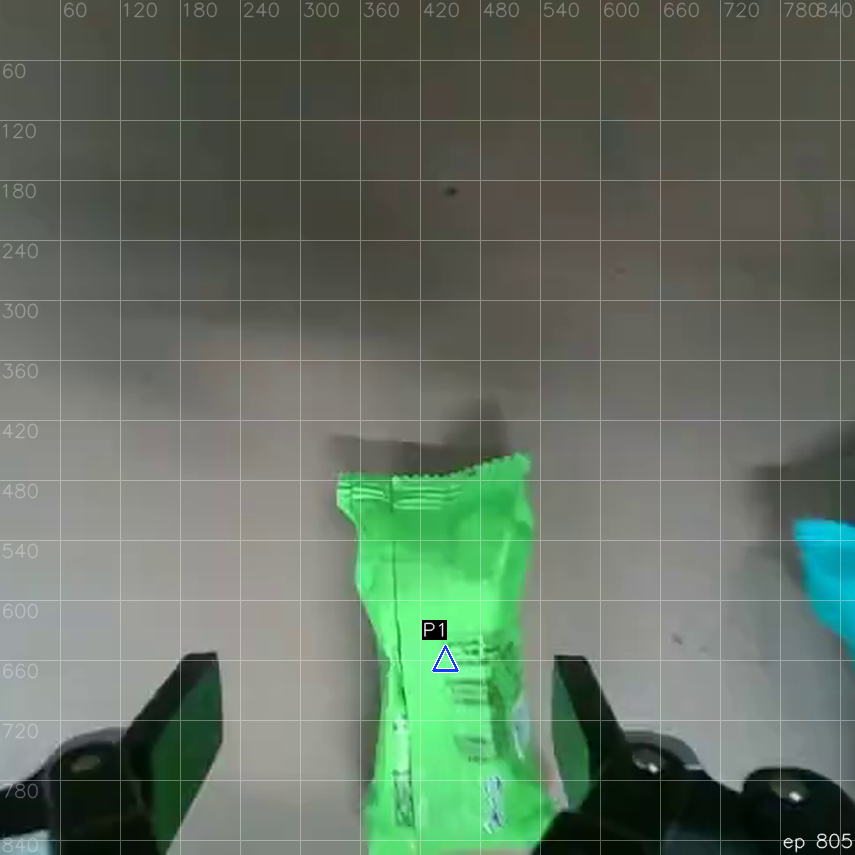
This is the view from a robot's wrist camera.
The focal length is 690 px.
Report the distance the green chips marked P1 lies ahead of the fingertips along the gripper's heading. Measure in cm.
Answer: 2.4 cm.
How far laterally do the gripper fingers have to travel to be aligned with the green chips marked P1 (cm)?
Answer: Best guess: 1.3 cm right.
